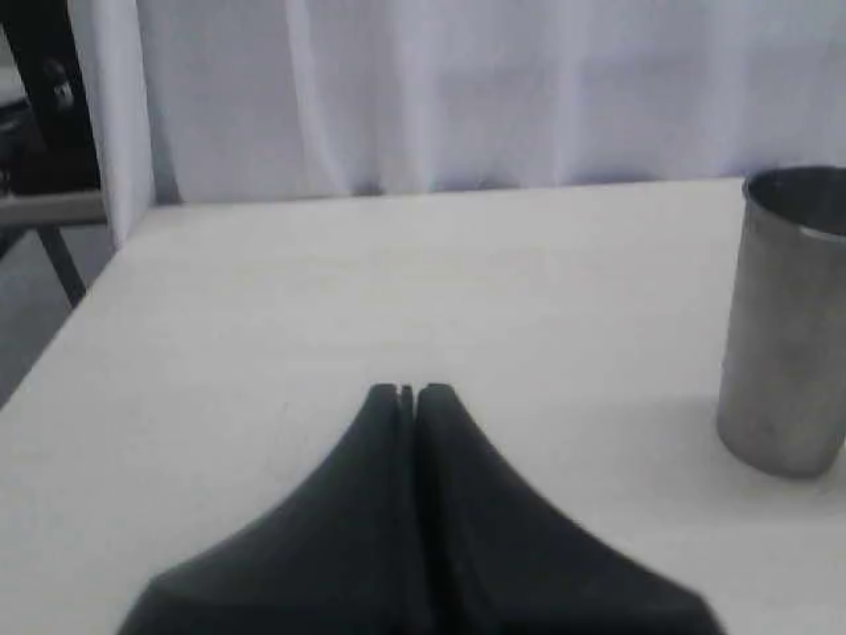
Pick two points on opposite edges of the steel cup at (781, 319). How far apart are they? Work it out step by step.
Physical size ≈ 16.0 cm
Endpoints: (781, 168), (781, 475)
Size in the image = 475 - 168 = 307 px
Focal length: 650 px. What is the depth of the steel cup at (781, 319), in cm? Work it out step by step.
Distance = focal length · physical size / size in the image = 650 · 16.0 / 307 = 33.9 cm
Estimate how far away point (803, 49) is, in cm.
62.8
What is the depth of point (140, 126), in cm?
61.0
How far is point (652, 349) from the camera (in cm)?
43.9
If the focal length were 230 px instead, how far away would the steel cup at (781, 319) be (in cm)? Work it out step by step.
Distance = focal length · physical size / size in the image = 230 · 16.0 / 307 = 12.0 cm
